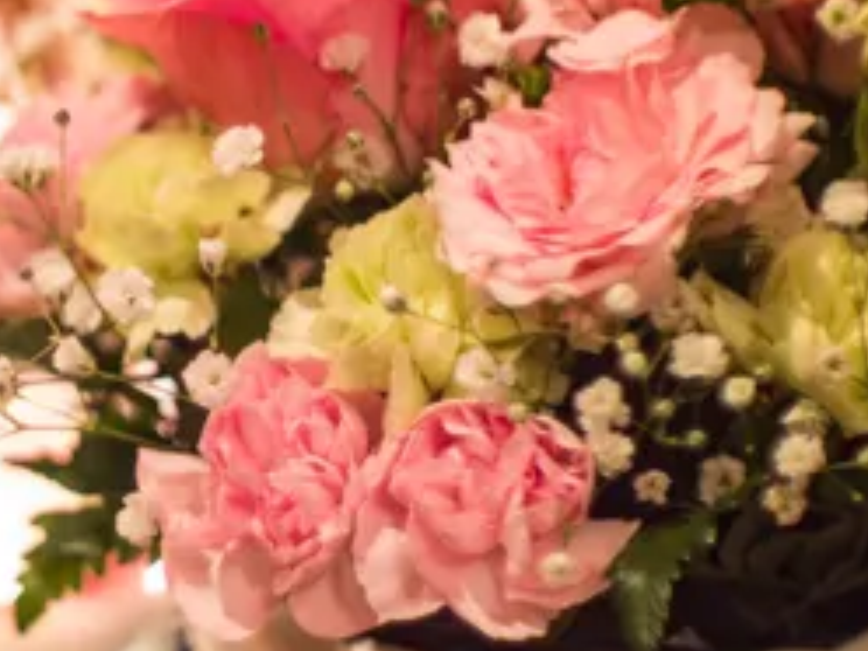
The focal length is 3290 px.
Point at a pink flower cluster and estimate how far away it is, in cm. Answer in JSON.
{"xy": [376, 512], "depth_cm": 51.7}
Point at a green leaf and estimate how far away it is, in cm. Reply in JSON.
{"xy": [656, 579], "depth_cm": 52.1}
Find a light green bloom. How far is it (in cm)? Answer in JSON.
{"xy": [838, 327], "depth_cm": 51.7}
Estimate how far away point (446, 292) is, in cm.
53.1
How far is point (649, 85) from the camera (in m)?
0.523
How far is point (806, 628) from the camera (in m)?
0.559
